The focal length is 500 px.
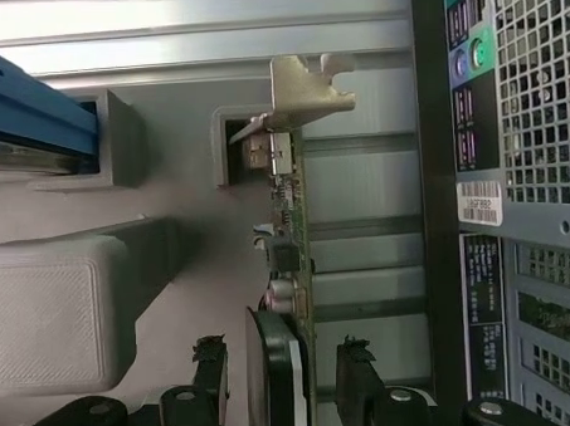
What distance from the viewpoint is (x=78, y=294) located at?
0.088 m

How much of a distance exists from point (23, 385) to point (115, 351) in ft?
0.057

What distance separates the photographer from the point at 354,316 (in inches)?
9.50

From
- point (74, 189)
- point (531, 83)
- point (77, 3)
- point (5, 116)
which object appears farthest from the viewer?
point (77, 3)

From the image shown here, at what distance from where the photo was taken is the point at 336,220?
0.239 metres

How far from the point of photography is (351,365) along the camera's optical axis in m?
0.133

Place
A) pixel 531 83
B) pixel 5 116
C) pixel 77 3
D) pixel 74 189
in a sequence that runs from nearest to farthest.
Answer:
1. pixel 5 116
2. pixel 531 83
3. pixel 74 189
4. pixel 77 3

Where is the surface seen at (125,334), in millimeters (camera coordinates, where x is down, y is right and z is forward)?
(24, -31, 95)

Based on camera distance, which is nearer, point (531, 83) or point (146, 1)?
point (531, 83)

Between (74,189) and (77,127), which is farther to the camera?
(74,189)

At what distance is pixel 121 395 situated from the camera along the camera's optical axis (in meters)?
0.228

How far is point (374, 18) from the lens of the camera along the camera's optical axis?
9.27 inches

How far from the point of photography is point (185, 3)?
230mm

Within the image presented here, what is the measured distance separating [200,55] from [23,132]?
4.91 inches

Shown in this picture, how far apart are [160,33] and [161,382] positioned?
6.48 inches

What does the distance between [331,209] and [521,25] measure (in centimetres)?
10.9

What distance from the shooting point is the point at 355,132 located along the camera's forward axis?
23.7cm

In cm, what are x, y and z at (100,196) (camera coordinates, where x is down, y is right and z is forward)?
(-0.8, -8.6, 22.6)

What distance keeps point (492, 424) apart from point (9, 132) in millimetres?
124

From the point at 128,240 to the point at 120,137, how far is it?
0.229 feet

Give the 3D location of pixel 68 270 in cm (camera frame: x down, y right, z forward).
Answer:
(1.1, -3.9, 8.8)

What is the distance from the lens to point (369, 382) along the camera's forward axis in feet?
0.391

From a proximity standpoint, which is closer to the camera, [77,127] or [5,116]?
[5,116]
